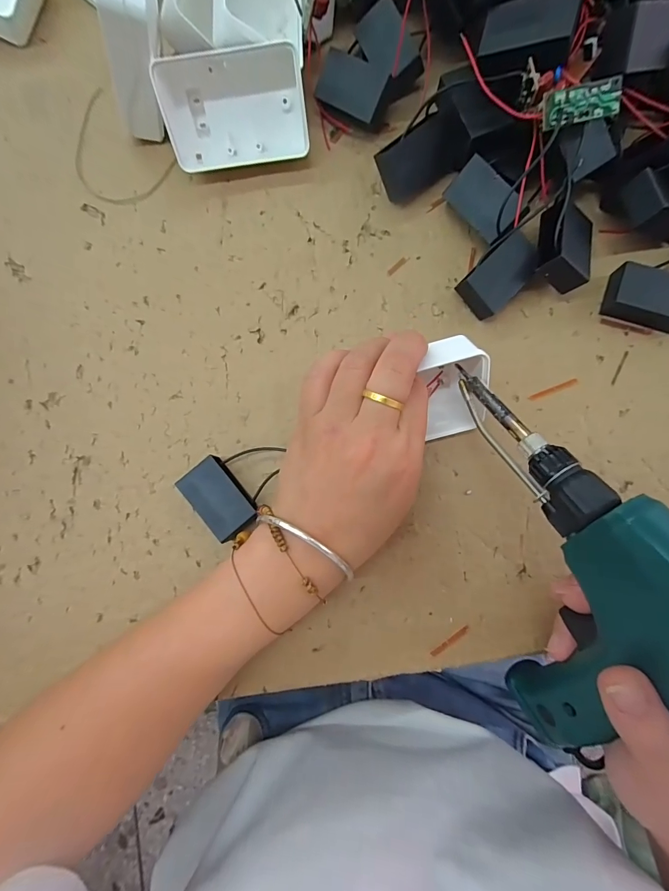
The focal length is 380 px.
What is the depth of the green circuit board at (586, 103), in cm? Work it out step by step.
Edges: (542, 111), (621, 95)
Physical span ≈ 4.4 cm
Apparent span = √((621 - 542)² + (111 - 95)²) = 81 px
Depth = focal length × physical span / apparent span = 380 × 4.4 / 81 = 20.6 cm
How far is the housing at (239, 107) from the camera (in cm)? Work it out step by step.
Edges: (161, 116), (304, 96)
Physical span ≈ 9.5 cm
Apparent span = √((304 - 161)² + (116 - 96)²) = 144 px
Depth = focal length × physical span / apparent span = 380 × 9.5 / 144 = 25.1 cm
